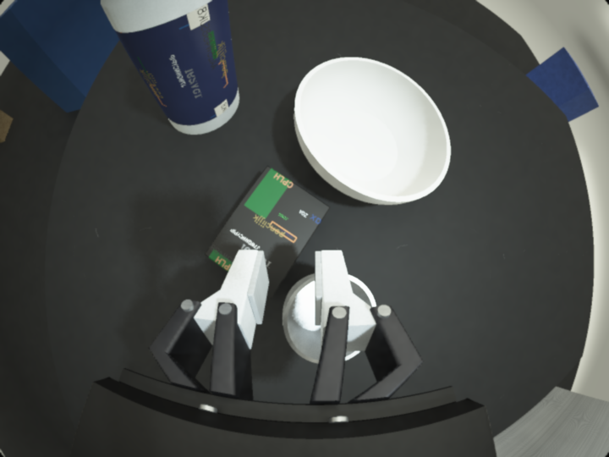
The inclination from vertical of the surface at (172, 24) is 1°.
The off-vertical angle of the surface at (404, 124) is 45°.
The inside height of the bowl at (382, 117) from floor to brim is 4.2 centimetres.
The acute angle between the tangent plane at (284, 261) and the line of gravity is 90°.
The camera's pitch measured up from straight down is 11°.
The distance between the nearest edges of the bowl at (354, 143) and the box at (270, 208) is 1.2 centimetres.
